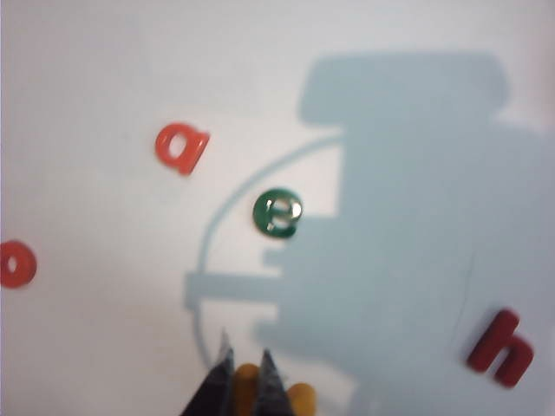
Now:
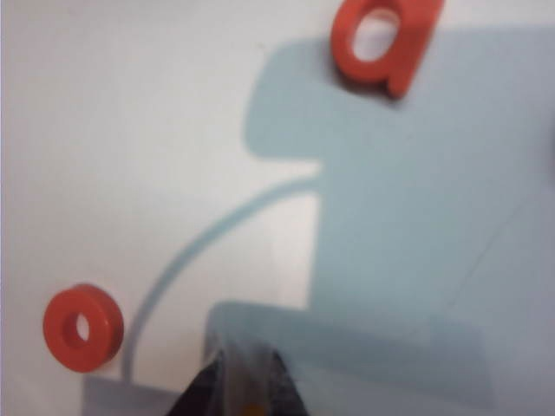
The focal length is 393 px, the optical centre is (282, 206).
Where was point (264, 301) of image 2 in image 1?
[114, 260]
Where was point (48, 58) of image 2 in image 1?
[6, 111]
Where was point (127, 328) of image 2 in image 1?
[38, 267]
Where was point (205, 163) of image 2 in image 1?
[90, 186]
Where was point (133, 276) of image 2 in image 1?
[45, 239]
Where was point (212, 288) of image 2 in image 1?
[87, 250]
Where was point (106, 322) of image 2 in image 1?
[26, 262]
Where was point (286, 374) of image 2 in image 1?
on the gripper
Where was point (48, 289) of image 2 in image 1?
out of view
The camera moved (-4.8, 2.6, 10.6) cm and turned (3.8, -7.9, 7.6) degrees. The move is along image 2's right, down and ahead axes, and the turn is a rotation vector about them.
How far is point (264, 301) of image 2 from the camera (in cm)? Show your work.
Match in image 1: (114, 260)
Lens distortion: small
Corrected for the turn = (114, 260) rotated by (-3.8, 7.9, -7.6) degrees = (183, 301)
Parallax in x = 183 − 264 = -81 px
Pixels from centre = 183 − 282 = -99 px
Depth = (focal length × move right − pixels from centre × move ahead) / parallax = (393 × (-4.8) − (-99) × 10.6) / (-81) = (-1886.4 − (-1049.4)) / (-81) = -837 / (-81) = 10.3 cm
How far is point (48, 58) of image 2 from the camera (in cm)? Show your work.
Match in image 1: (6, 111)
Lens distortion: small
Corrected for the turn = (6, 111) rotated by (-3.8, 7.9, -7.6) degrees = (75, 175)
Parallax in y = 175 − 58 = 117 px
Pixels from centre = 175 − 206 = -31 px
Depth = (focal length × move down − pixels from centre × move ahead) / parallax = (393 × 2.6 − (-31) × 10.6) / 117 = (1021.8 − (-328.6)) / 117 = 1350.4 / 117 = 11.5 cm
